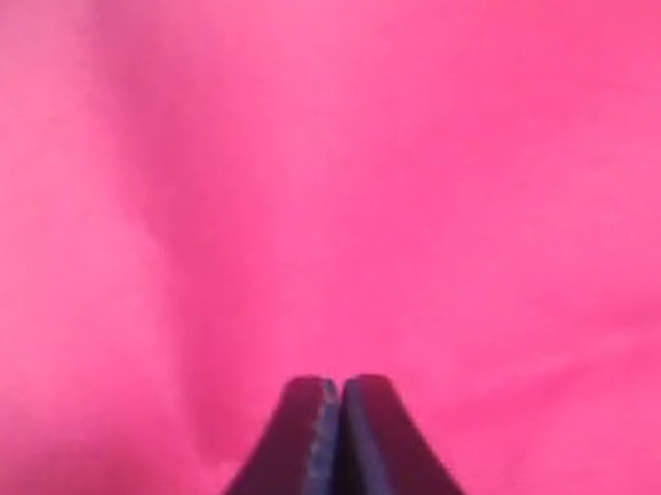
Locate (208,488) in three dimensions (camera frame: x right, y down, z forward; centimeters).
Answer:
(-2.3, 4.5, 17.4)

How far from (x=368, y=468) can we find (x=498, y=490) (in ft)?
0.250

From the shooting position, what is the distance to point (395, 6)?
6.98 inches

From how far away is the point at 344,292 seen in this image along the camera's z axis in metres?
0.173

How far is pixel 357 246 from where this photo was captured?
17.4cm

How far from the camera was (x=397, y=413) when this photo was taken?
0.106 metres

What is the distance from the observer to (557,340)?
0.540 ft

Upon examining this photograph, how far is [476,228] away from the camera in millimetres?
170

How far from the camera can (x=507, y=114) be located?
17.1 centimetres

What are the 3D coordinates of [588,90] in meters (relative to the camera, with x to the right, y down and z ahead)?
(0.048, -0.029, 0.168)

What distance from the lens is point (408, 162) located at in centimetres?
17.4

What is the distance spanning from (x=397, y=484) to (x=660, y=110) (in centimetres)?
10.4

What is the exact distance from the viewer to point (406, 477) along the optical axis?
0.091 metres

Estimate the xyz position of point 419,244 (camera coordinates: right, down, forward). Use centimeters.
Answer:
(1.7, -0.1, 17.2)
